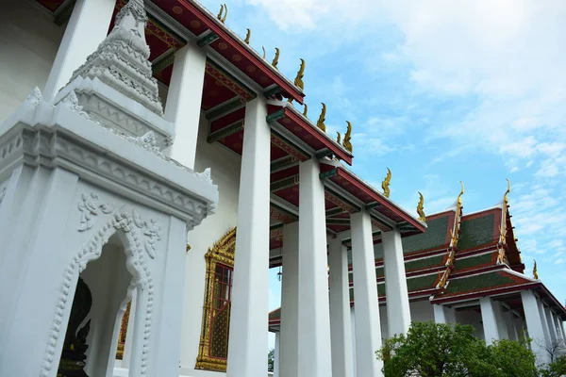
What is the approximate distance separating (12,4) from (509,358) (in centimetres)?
906

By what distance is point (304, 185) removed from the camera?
8.62 meters

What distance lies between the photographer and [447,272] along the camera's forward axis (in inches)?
622

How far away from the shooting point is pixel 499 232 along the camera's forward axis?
16281mm

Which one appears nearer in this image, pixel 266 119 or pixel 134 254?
pixel 134 254

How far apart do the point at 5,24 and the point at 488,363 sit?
8.18 metres

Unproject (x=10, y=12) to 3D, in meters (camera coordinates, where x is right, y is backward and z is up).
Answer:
(-3.77, -6.22, 2.44)

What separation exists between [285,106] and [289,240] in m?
4.28

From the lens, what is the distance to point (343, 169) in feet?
29.6

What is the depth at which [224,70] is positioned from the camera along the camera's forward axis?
280 inches

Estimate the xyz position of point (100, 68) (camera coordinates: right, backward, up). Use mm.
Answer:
(-976, -2400, 643)

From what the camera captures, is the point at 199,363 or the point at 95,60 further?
the point at 199,363

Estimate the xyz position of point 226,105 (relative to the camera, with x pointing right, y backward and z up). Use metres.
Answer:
(-1.04, -8.34, 1.55)

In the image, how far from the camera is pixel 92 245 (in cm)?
190

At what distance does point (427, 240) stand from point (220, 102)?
12.3 metres

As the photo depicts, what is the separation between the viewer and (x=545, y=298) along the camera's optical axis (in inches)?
605

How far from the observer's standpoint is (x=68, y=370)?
212 cm

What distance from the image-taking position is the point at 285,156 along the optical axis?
9.28m

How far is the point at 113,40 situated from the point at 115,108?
0.56m

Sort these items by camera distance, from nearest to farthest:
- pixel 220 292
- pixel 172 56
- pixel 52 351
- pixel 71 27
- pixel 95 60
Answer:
1. pixel 52 351
2. pixel 95 60
3. pixel 71 27
4. pixel 172 56
5. pixel 220 292

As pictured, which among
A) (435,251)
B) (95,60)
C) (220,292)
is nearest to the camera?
(95,60)

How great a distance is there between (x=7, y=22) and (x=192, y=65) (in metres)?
2.56
